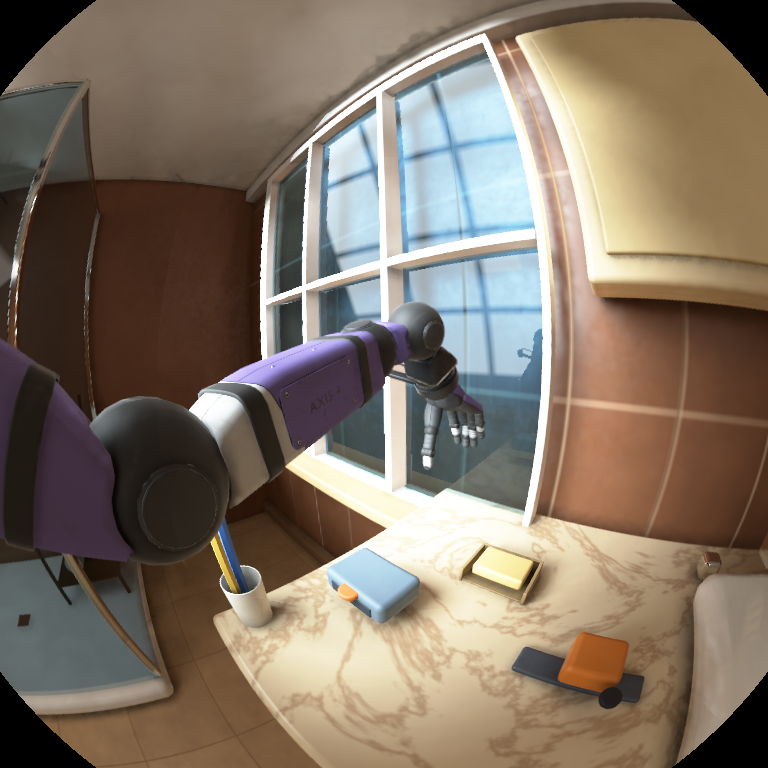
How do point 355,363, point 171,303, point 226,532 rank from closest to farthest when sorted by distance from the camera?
point 355,363 → point 226,532 → point 171,303

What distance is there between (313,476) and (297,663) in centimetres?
80.7

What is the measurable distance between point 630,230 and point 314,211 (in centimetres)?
117.9

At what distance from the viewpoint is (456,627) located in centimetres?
34.5

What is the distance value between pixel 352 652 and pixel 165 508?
414 millimetres

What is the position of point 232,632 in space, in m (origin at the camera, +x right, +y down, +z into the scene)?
(-0.251, 0.412, 0.306)

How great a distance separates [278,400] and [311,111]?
1664 millimetres

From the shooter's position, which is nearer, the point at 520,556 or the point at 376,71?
the point at 520,556

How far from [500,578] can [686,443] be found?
0.536 metres

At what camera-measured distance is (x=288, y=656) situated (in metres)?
0.282

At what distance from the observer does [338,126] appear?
36.19 inches

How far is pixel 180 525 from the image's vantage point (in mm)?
99

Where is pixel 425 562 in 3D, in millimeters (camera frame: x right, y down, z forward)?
(87, 373, 521)

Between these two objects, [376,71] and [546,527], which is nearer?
[546,527]

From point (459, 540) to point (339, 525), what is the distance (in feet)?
3.313

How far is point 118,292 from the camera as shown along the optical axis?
47.49 inches

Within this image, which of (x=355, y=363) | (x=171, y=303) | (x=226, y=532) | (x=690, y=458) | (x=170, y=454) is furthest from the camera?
(x=171, y=303)

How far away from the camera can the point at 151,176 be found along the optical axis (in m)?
1.133

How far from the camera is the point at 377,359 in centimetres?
29.0

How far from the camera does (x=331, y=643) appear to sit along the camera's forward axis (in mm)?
319

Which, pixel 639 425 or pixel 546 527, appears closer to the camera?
pixel 639 425

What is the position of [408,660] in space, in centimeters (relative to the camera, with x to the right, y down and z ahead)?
(3.6, 40.9, 28.7)

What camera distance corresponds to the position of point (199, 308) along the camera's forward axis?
5.400 feet
